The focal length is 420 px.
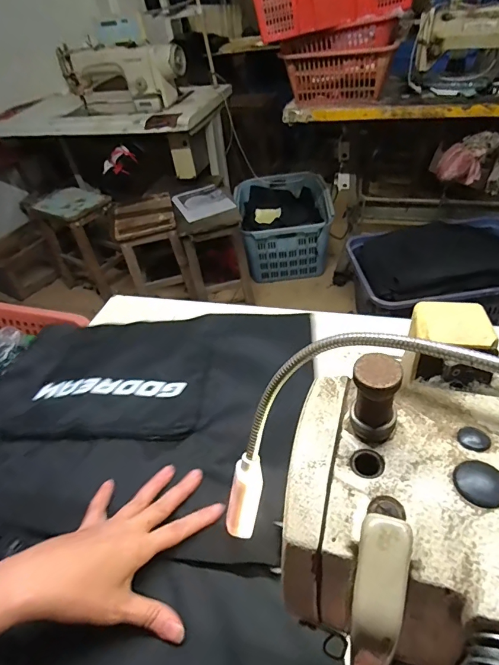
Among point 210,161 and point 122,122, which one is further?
point 210,161

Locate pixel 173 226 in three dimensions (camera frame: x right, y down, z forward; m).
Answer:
(-0.268, -0.376, 1.475)

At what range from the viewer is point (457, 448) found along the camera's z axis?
146mm

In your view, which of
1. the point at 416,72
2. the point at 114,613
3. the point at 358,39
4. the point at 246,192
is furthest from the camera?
the point at 246,192

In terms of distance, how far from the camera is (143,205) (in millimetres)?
1616

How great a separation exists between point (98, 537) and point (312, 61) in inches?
55.25

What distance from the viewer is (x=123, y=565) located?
0.310m

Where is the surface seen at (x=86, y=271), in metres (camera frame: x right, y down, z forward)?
(-0.766, -0.285, 1.950)

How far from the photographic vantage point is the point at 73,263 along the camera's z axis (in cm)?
196.3

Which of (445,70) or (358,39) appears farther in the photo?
(445,70)

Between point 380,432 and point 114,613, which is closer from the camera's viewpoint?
point 380,432

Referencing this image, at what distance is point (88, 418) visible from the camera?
47.1 cm

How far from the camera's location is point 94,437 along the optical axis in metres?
0.455

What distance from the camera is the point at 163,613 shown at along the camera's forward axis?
316mm

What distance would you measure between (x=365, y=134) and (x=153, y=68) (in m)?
1.251

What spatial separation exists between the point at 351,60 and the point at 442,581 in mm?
1435

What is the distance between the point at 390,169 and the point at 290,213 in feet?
2.396

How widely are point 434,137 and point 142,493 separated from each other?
7.239ft

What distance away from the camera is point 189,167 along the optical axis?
1.628 meters

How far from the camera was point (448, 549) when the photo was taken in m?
0.125

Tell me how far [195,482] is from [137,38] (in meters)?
1.654

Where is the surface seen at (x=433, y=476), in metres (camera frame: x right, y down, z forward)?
(0.061, 0.048, 0.139)

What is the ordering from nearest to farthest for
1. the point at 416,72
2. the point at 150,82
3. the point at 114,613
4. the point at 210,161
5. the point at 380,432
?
the point at 380,432
the point at 114,613
the point at 416,72
the point at 150,82
the point at 210,161
